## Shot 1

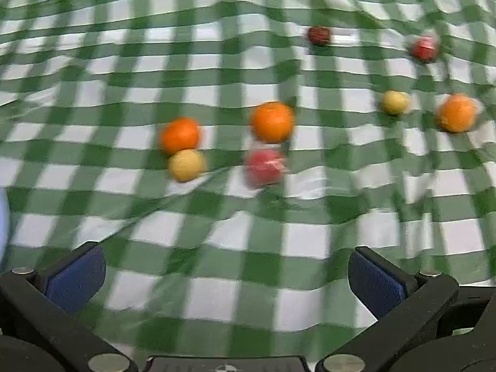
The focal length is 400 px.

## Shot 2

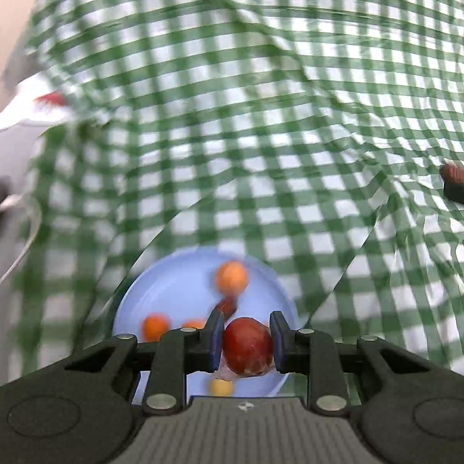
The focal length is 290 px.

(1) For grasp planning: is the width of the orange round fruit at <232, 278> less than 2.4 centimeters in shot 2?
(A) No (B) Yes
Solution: (A)
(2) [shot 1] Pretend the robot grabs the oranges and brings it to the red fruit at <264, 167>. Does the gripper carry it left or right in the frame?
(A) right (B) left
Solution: (A)
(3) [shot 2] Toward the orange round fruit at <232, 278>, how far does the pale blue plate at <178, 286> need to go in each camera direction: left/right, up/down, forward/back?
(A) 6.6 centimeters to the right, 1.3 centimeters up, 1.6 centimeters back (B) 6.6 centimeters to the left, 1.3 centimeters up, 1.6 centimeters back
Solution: (A)
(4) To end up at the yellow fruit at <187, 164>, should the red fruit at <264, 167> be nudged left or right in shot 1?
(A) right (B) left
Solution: (B)
